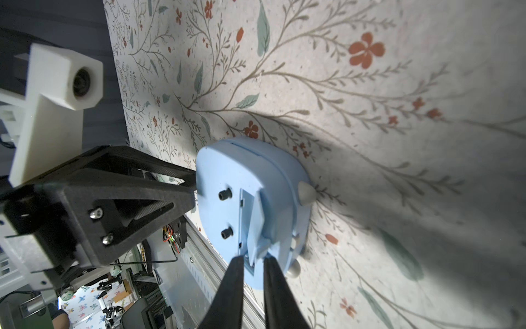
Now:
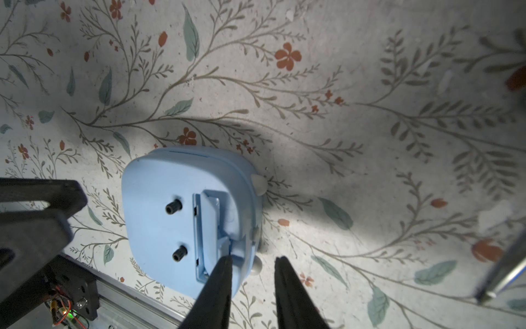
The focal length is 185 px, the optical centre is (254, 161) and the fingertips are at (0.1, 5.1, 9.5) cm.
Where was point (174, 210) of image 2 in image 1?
[225, 198]
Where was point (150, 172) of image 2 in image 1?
[211, 160]
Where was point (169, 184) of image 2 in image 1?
[224, 174]
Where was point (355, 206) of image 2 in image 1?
[432, 257]
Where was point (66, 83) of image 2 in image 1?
[177, 74]
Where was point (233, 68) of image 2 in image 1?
[299, 65]
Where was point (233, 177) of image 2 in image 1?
[276, 182]
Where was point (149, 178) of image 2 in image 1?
[211, 164]
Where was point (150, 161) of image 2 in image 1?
[212, 151]
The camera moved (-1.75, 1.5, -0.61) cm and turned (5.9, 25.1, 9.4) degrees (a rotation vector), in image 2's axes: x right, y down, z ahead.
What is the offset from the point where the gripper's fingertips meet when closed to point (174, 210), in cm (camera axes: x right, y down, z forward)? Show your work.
Match in image 1: (225, 198)
Lens distortion: small
With the camera's turn undone = (225, 198) rotated by (-5.9, -25.1, -9.4) degrees = (137, 240)
Parallax in x = 137 - 174 = -37 px
Pixels from centre = 137 - 254 = -117 px
Depth = (focal length * move right - pixels from centre * move ahead) / parallax = (185 * (-1.75) - (-117) * (-0.61)) / (-37) = (-323.75 - 71.37) / (-37) = -395.12 / (-37) = 10.7 cm
Right of the camera ~ -4.7 cm
Down from the camera ~ 2.7 cm
From the fingertips = (right, down, depth) - fingertips = (-4.7, 2.7, 10.7) - (0.1, 5.1, 9.5) = (-4.8, -2.4, 1.2) cm
Between the fingers? no
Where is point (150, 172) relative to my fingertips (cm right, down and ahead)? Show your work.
Match in image 1: (211, 160)
Lens distortion: small
With the camera's turn undone = (211, 160) rotated by (-5.9, -25.1, -9.4) degrees = (110, 198)
Parallax in x = 110 - 150 = -40 px
Pixels from centre = 110 - 254 = -144 px
Depth = (focal length * move right - pixels from centre * move ahead) / parallax = (185 * (-1.75) - (-144) * (-0.61)) / (-40) = (-323.75 - 87.84) / (-40) = -411.59 / (-40) = 10.3 cm
Right of the camera = (x - centre x) * depth / focal length = (150 - 254) * 10.3 / 185 = -5.8 cm
Down from the camera = (y - centre y) * depth / focal length = (172 - 161) * 10.3 / 185 = 0.6 cm
From the fingertips = (right, down, depth) - fingertips = (-5.8, 0.6, 10.3) - (0.1, 5.1, 9.5) = (-5.9, -4.5, 0.8) cm
Between the fingers? no
